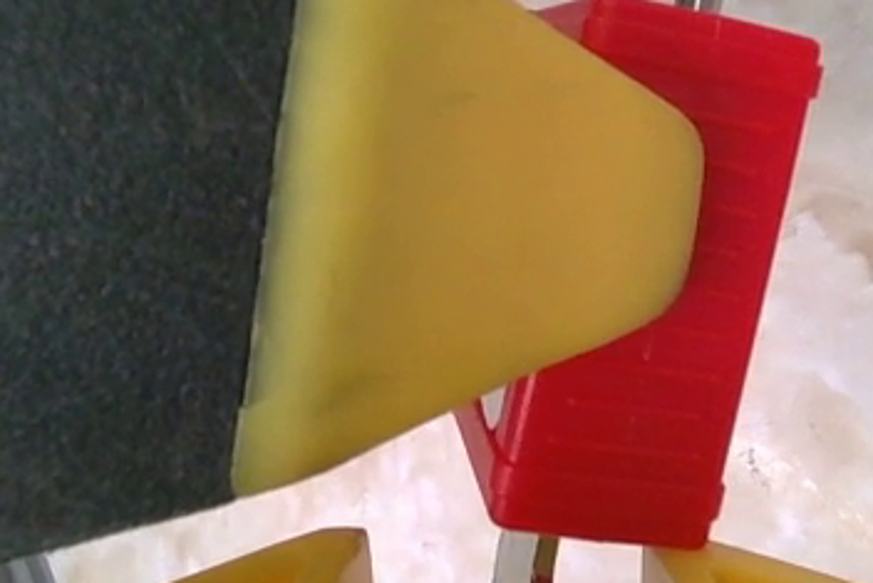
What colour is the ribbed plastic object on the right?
Bright red
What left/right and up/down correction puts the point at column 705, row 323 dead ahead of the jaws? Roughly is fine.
right 2 centimetres and up 3 centimetres
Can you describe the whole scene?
A dark, speckled piece with a tapered yellow end comes in from the left and covers part of a red, ribbed plastic object. Behind them is a whitish, uneven background with pinkish and beige patches. Two yellowish tips, probably the gripper's fingers, show along the bottom edge.
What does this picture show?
It shows a close-up of a large yellow and dark grey object in front of a red plastic object, over a pale, mottled background.
